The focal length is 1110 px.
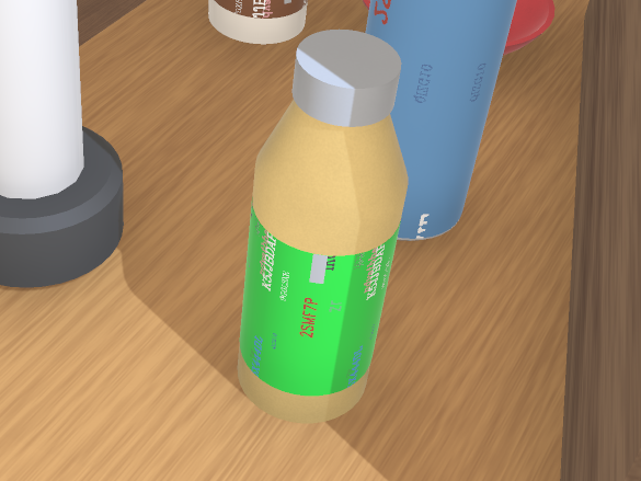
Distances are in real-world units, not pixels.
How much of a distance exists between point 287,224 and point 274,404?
0.08m

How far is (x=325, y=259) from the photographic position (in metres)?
0.33

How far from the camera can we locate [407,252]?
45.9cm

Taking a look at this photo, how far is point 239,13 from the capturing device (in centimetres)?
55.2

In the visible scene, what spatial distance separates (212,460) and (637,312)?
14.8 cm

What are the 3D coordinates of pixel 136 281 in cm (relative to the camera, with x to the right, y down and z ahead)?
(-7.1, 1.6, 43.0)

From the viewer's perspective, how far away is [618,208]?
384 mm

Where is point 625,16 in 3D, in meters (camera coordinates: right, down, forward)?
(0.128, -0.094, 0.467)

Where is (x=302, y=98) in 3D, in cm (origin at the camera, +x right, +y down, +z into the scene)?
(-0.5, -4.0, 31.3)

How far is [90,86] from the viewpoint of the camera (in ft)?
1.71

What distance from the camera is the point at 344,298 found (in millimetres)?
347

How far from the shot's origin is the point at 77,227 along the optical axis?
1.330 feet

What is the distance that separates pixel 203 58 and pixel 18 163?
17.2 centimetres

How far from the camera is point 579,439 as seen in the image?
0.36 meters

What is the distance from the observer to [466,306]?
0.44 metres
